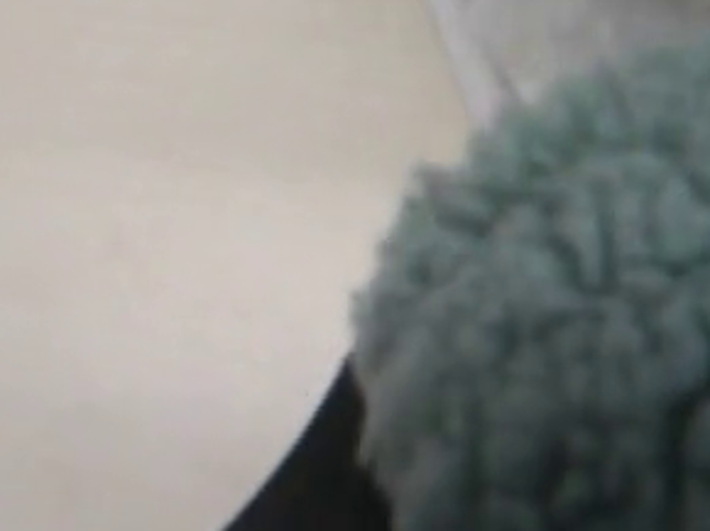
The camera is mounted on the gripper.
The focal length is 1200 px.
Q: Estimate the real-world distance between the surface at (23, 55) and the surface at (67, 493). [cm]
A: About 9.2 centimeters apart.
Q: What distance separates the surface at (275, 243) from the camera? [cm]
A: 23.2 centimeters.
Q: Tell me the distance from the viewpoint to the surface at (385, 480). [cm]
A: I'd say 8.6 centimeters.
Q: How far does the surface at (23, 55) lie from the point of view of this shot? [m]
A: Depth: 0.259 meters.
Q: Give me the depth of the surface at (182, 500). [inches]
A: Depth: 9.0 inches.
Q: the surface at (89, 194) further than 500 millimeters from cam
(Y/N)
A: N.
